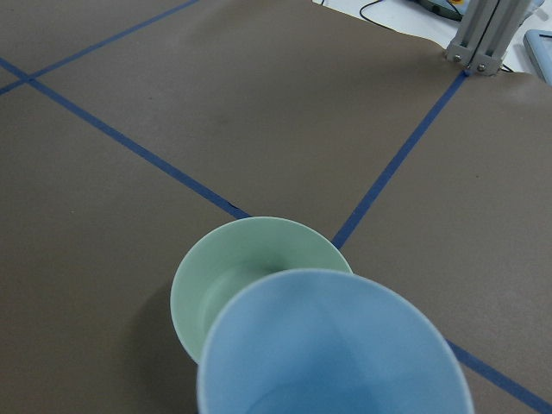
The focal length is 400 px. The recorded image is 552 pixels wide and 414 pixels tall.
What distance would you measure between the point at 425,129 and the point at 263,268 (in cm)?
25.2

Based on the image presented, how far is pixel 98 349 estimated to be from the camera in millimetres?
275

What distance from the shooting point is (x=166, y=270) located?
12.44 inches

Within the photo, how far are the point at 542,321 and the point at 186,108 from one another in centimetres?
38.9

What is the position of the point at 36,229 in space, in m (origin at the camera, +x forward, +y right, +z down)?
(0.336, -0.202, 0.021)

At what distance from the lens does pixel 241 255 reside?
0.310 m

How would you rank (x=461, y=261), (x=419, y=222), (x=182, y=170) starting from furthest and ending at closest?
(x=182, y=170) > (x=419, y=222) > (x=461, y=261)

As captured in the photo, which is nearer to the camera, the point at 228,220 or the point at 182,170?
the point at 228,220

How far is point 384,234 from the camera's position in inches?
13.66

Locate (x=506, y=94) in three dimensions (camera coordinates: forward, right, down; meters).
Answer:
(0.486, 0.282, -0.136)

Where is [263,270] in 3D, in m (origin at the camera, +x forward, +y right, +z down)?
(0.315, -0.010, 0.051)

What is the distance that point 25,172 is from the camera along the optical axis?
0.375 metres

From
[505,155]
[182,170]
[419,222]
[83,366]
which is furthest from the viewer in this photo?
[505,155]

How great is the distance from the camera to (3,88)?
1.494 feet

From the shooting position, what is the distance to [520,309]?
0.306 m

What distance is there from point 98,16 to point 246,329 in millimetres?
583

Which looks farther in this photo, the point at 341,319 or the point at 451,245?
the point at 451,245

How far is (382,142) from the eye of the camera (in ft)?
1.383

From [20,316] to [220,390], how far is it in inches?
9.01

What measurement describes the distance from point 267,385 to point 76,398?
0.163m

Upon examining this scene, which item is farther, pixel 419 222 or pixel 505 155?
pixel 505 155

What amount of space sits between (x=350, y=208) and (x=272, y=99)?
174mm

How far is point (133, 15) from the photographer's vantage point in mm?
574
